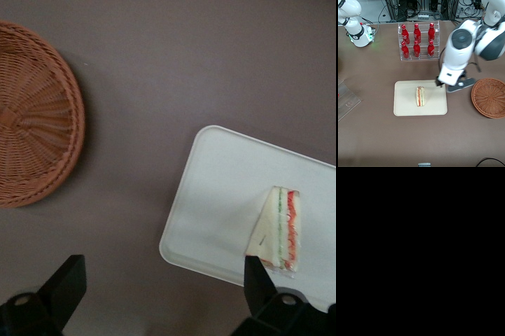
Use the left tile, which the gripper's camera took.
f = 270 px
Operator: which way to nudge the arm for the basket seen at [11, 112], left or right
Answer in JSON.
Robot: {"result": "left"}
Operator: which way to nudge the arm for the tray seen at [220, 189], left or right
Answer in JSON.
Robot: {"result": "right"}
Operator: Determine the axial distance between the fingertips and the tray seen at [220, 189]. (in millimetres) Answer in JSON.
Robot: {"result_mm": 323}
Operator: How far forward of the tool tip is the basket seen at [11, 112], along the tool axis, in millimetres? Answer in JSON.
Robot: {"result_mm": 322}
